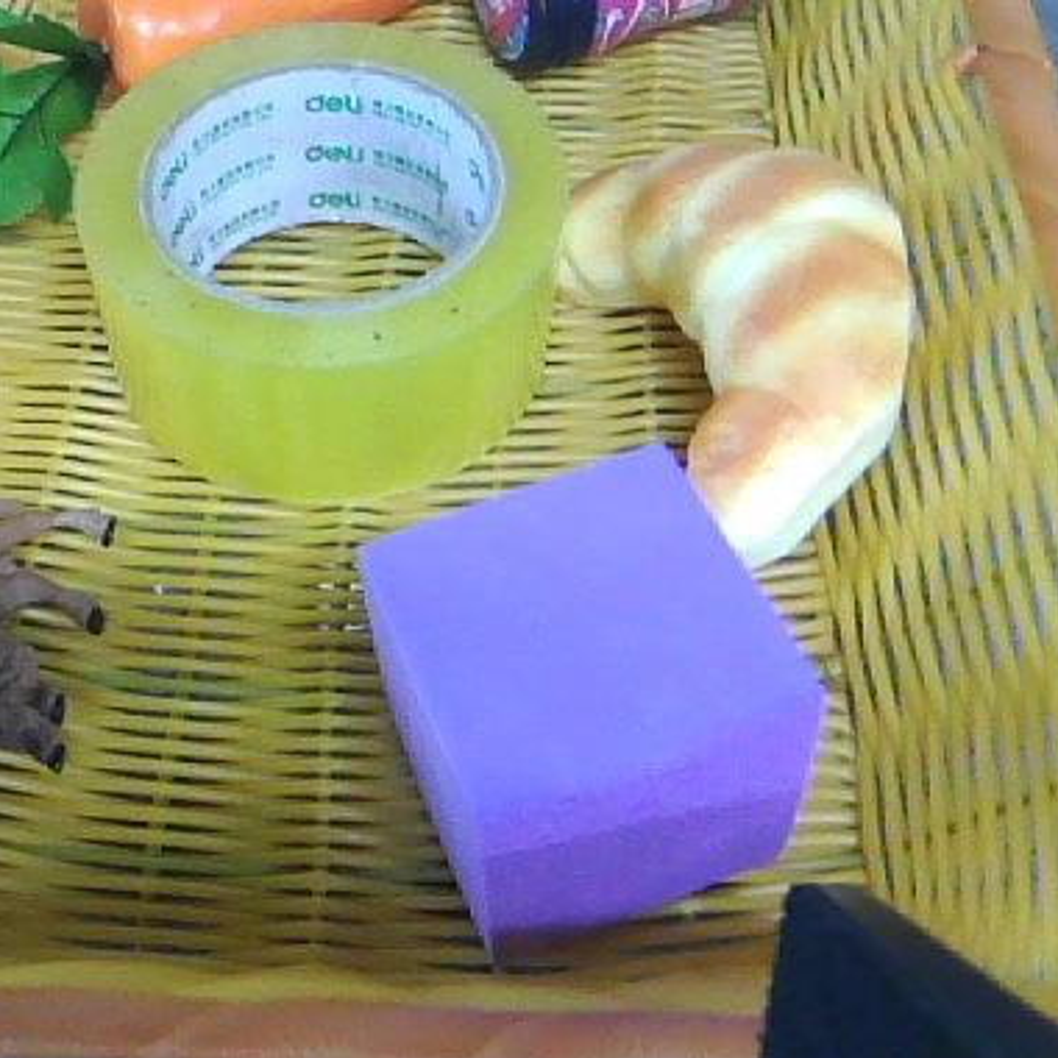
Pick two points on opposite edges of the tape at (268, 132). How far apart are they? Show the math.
True size ≈ 10.5 cm
Opposite edges: (103, 320), (565, 195)
Size in pixels = sqrt((565 - 103)^2 + (320 - 195)^2) = 479 px
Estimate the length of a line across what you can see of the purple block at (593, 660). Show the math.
True size ≈ 7.8 cm
Opposite edges: (531, 486), (678, 894)
Size in pixels = sqrt((678 - 531)^2 + (894 - 486)^2) = 434 px
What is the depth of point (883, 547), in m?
0.286
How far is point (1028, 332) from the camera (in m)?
0.267
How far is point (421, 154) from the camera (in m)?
0.334
